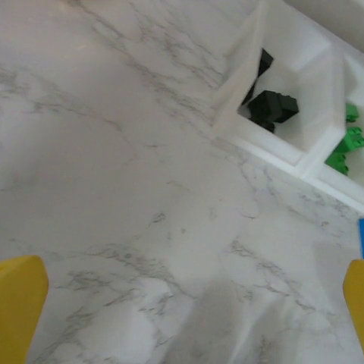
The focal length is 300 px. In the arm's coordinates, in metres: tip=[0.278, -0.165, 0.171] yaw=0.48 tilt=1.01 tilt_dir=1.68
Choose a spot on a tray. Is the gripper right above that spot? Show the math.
Tray: pixel (322, 84)
Spot straight below the gripper: (89, 289)
Error right in the image ≈ 0.225 m
Error up in the image ≈ 0.237 m
Image right, in the arm's axes = (cos(yaw), sin(yaw)) = (cos(0.48), sin(0.48)) = (0.887, 0.462)
Image up, in the arm's axes = (-sin(yaw), cos(yaw)) = (-0.462, 0.887)
Move = error right * image right + error up * image up = 0.225 * (0.887, 0.462) + 0.237 * (-0.462, 0.887) = (0.090, 0.314) m
Goal = tip + move = (0.278, -0.165) + (0.090, 0.314) = (0.368, 0.149) m
Distance to move = sqrt(0.090^2 + 0.314^2) = 0.327 m
Lined up (within 0.02 m)? 0.327 >= 0.02, so no
